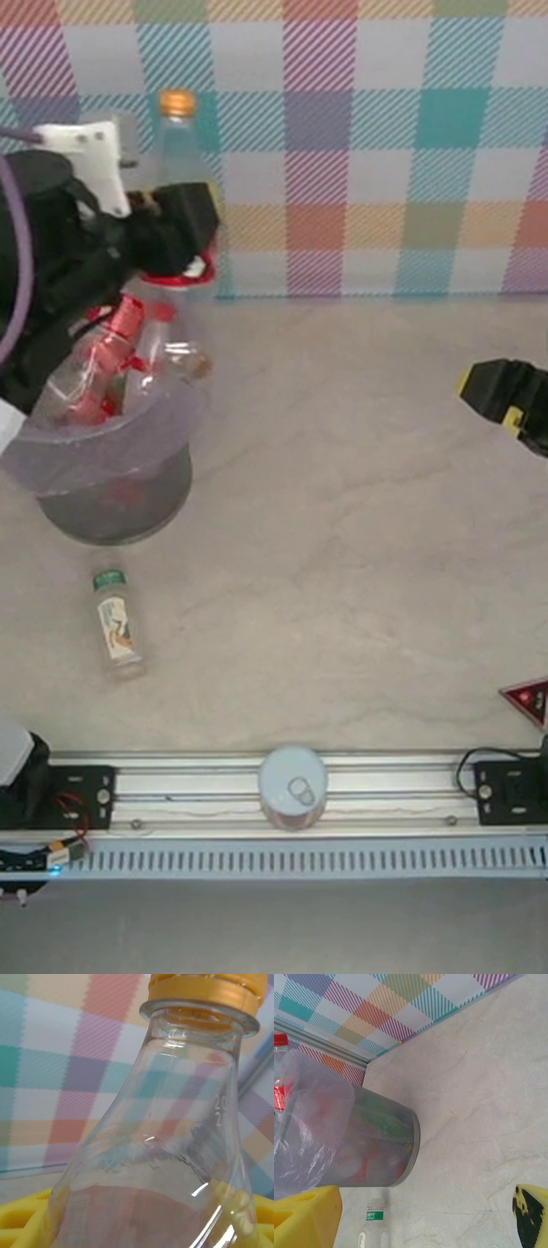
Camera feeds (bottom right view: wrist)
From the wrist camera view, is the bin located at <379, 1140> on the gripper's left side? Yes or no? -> Yes
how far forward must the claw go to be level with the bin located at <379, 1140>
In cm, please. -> 31.1cm
